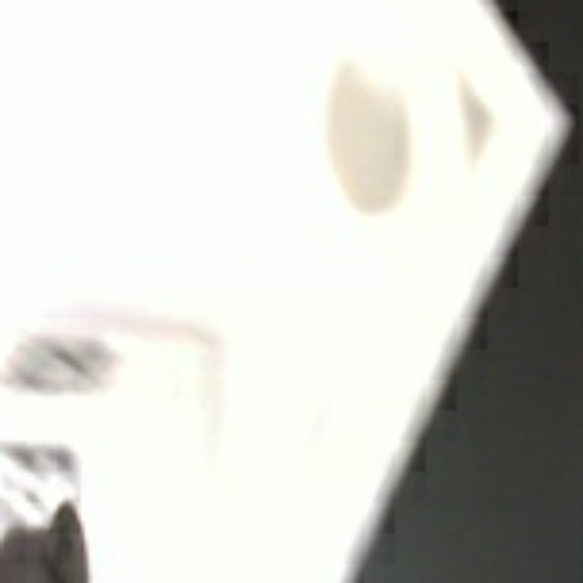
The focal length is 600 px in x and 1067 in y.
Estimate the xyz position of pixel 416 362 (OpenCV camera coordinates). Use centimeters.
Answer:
(3.1, 1.0, 15.0)

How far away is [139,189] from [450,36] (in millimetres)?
78

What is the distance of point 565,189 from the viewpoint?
5.75 inches

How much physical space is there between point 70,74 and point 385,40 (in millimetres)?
76

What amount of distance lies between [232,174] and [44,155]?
46mm

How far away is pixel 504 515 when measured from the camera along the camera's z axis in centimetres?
15.8

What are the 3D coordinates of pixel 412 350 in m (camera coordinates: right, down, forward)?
(0.030, 0.008, 0.150)

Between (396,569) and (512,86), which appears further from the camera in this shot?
(396,569)

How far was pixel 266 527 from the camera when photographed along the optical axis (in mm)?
159

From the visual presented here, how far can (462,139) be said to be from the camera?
143 millimetres

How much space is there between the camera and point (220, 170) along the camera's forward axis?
0.486 feet

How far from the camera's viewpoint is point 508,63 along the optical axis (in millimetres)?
140

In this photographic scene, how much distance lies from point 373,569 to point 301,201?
5.9 cm

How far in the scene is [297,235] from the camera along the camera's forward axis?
149 millimetres

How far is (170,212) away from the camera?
150 mm

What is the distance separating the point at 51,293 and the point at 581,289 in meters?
0.132

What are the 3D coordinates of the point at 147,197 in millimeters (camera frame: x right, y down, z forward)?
(-35, -13, 150)

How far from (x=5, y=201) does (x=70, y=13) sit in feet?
0.104

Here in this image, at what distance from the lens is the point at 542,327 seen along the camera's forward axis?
151mm
